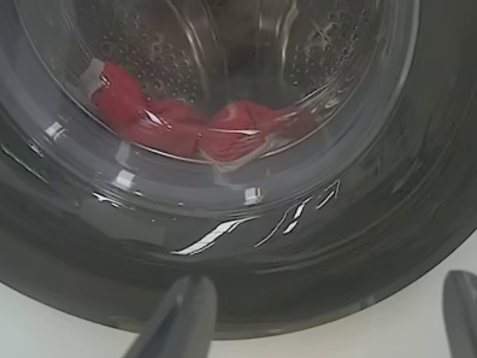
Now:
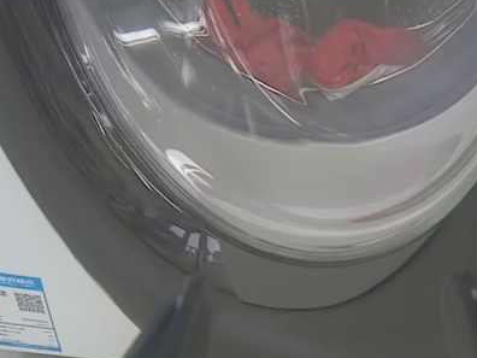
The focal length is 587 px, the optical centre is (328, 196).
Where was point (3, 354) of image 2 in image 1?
out of view
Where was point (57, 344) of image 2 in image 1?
out of view
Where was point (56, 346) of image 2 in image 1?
out of view
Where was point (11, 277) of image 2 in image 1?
out of view
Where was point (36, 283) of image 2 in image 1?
out of view
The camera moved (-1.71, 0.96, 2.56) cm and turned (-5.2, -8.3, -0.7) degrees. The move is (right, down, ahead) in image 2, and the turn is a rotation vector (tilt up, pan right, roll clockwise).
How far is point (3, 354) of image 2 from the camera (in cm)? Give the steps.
In image 1: out of view, so can't triangulate
Depth ≈ 62.9 cm
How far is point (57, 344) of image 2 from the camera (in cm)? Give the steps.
In image 1: out of view, so can't triangulate
Depth ≈ 59.6 cm
